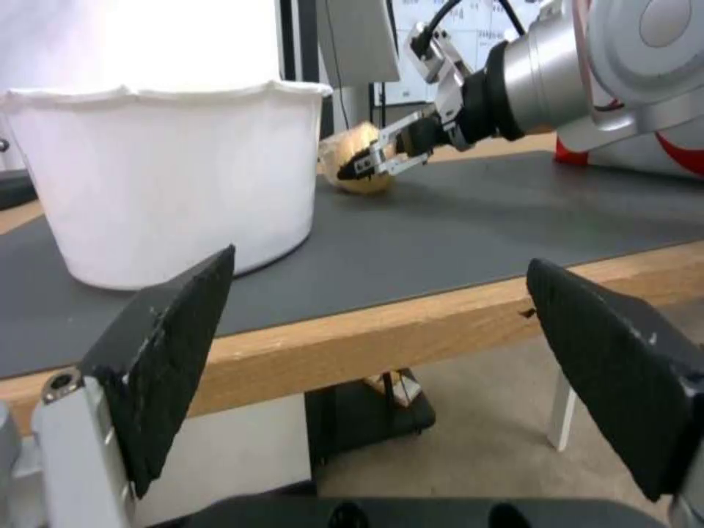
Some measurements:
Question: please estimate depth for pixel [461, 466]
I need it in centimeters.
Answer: It's 113.9cm away.

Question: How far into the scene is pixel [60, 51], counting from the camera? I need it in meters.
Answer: Depth: 0.670m.

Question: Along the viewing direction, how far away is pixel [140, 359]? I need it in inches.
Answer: The camera is 3.0in from pixel [140, 359].

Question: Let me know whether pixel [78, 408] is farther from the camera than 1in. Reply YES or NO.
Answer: YES

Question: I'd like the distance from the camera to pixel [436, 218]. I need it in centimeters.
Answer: Roughly 35.5cm from the viewpoint.

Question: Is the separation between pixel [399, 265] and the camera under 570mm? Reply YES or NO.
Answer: YES

